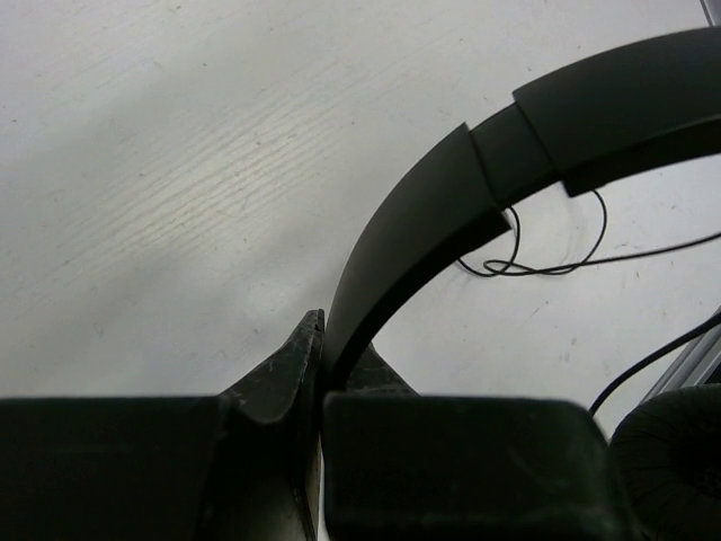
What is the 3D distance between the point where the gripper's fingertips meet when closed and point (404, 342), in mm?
186

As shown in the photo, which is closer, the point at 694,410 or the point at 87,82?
the point at 694,410

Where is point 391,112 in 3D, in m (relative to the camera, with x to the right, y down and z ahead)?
(0.028, -0.116, 0.315)

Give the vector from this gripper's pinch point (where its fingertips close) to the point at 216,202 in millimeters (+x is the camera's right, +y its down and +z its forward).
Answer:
(-78, -61, 123)

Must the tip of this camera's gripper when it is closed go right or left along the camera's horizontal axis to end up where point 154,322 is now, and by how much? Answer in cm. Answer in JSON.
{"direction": "left", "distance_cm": 11.2}

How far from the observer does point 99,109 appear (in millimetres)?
246

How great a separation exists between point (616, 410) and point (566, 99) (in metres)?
0.446

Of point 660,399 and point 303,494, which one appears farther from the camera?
point 660,399

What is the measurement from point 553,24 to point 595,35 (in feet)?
0.160

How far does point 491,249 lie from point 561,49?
0.186 meters

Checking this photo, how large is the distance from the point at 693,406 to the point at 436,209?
13.6 cm

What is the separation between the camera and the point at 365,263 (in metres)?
0.080

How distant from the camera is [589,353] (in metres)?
0.400

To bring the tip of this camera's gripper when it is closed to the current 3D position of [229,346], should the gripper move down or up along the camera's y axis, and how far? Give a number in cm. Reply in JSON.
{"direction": "down", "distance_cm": 2.9}

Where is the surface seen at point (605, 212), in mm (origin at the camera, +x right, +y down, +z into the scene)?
(231, -57, 399)

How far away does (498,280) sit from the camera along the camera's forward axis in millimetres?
358

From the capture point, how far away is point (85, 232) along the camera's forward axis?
24.6 cm

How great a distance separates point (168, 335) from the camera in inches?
10.43

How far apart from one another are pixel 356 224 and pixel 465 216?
249 millimetres

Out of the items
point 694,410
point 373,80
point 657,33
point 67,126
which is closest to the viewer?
point 694,410

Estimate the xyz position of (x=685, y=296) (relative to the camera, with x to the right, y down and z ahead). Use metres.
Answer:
(0.342, 0.023, 0.448)

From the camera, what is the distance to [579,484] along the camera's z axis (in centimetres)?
3.0

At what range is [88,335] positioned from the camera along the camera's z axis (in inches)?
9.80

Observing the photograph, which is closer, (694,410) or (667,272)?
(694,410)

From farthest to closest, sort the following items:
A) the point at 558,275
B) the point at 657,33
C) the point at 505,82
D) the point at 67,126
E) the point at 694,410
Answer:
the point at 657,33 → the point at 558,275 → the point at 505,82 → the point at 67,126 → the point at 694,410

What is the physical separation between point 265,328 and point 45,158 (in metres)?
0.156

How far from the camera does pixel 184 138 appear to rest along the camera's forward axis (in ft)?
0.866
